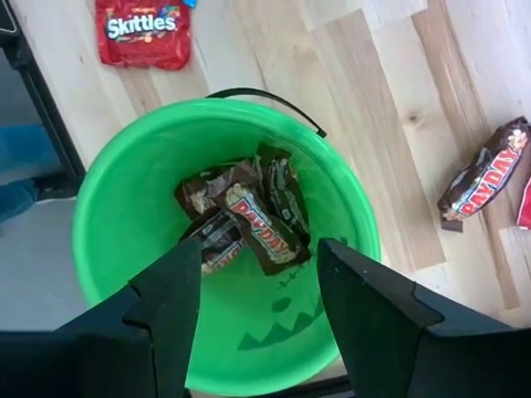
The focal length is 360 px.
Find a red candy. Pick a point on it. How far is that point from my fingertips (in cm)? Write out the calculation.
Where the fingertips would meet: at (269, 258), depth: about 10.9 cm
Red candy: at (142, 25), depth: about 29.7 cm
Forward = object depth - fingertip depth = 29.7 - 10.9 = 18.8 cm
Right of the fingertips: about -8.8 cm
Down from the fingertips: about -16.0 cm
Total distance = sqrt(forward^2 + right^2 + down^2) = sqrt(18.8^2 + (-8.8)^2 + (-16.0)^2) = 26.2 cm
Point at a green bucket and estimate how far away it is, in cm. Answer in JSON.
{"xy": [264, 347], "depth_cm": 22.7}
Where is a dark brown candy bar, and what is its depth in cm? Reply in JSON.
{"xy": [481, 180], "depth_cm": 25.9}
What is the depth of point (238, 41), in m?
0.29
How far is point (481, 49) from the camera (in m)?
0.26
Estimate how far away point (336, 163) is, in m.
0.17
